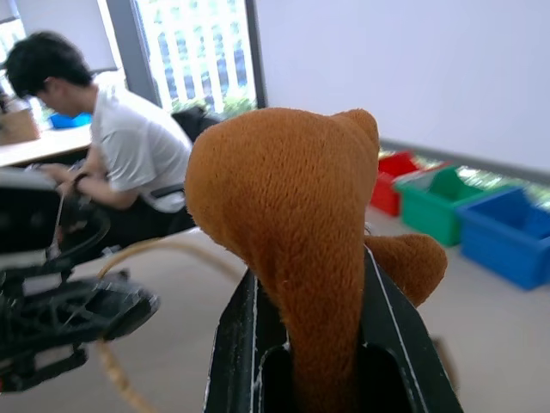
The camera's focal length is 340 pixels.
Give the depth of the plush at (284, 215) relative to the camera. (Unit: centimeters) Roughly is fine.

Maybe 6 cm.

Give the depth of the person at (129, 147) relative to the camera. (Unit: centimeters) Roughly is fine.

Maybe 105 cm.

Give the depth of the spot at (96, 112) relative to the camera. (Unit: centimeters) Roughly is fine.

Maybe 104 cm.

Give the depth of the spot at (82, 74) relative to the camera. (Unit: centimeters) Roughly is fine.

Maybe 103 cm.

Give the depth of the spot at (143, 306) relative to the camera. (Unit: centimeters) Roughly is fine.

Maybe 15 cm.

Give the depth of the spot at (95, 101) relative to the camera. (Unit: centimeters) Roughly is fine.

Maybe 107 cm.

